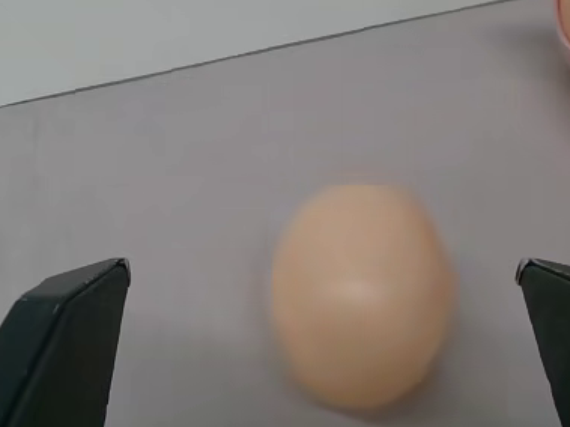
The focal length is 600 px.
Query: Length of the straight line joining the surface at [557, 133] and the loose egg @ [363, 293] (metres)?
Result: 0.100 metres
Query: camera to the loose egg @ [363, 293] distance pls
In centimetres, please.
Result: 11.5 centimetres
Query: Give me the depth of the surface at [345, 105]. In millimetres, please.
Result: 189 millimetres
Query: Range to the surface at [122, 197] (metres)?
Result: 0.167 metres
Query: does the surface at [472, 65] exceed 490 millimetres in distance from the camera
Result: no
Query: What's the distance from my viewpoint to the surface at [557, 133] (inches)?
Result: 7.1 inches
